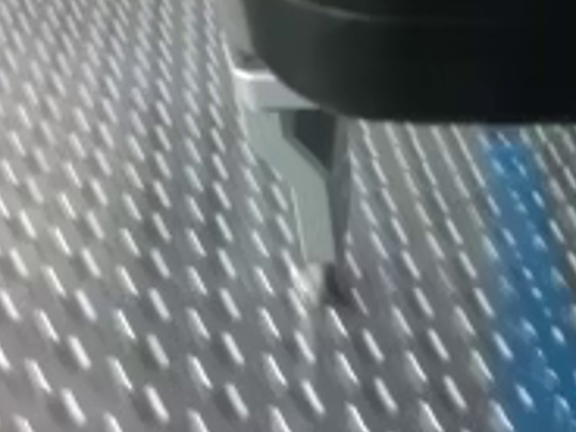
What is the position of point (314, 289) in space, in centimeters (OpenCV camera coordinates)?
(0.8, 2.3, 30.0)

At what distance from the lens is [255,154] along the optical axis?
0.370m

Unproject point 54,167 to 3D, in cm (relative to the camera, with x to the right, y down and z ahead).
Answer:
(-8.0, -1.7, 35.0)

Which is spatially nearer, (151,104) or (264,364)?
(264,364)

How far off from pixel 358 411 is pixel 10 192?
0.480 ft

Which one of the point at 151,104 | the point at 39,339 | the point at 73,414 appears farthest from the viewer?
the point at 151,104

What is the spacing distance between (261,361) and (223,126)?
13.9cm

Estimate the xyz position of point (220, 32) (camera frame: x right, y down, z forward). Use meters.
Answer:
(-0.032, -0.088, 0.468)

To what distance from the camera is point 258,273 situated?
306mm

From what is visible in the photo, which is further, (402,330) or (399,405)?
(402,330)

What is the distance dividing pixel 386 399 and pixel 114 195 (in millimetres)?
128

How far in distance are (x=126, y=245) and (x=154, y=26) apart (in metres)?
0.181

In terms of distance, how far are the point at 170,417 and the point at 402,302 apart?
8.3 centimetres

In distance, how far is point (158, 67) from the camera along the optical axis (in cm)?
42.9

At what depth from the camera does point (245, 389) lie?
0.261 metres

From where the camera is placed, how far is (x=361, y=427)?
0.828 feet

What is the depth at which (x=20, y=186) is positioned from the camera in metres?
0.338

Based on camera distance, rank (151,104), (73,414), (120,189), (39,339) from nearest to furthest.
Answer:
(73,414)
(39,339)
(120,189)
(151,104)

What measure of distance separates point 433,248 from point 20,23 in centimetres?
23.4

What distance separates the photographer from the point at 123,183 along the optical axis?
1.133ft

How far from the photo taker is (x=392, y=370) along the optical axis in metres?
0.271

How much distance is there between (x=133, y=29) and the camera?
0.460 meters

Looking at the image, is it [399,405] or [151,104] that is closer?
[399,405]
